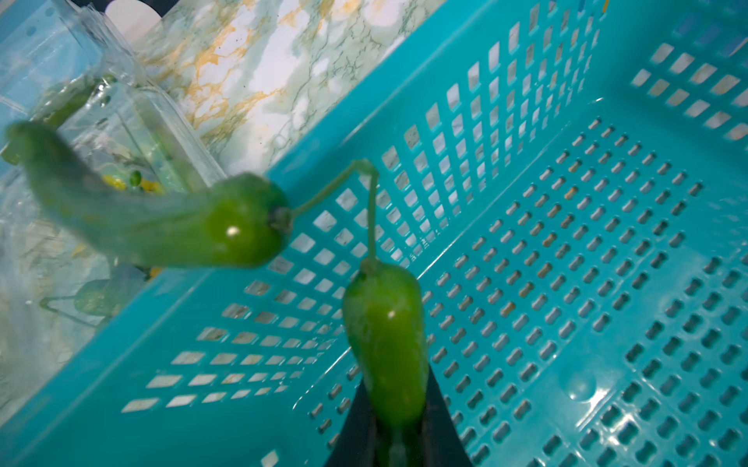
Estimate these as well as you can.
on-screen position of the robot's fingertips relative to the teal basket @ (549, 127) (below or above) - Below
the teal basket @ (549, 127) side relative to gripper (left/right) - Right
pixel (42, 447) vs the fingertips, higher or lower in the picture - Lower
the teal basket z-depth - 169 mm
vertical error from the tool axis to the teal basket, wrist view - Up by 67 mm
